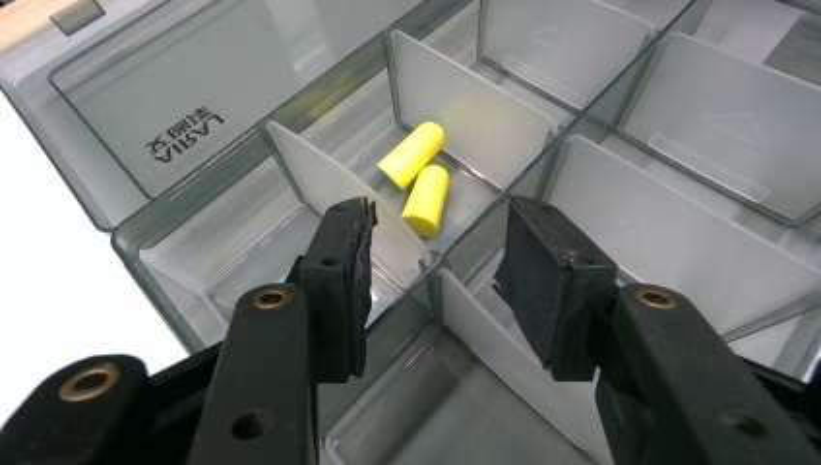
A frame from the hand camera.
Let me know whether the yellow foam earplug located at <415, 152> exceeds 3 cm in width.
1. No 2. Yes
1
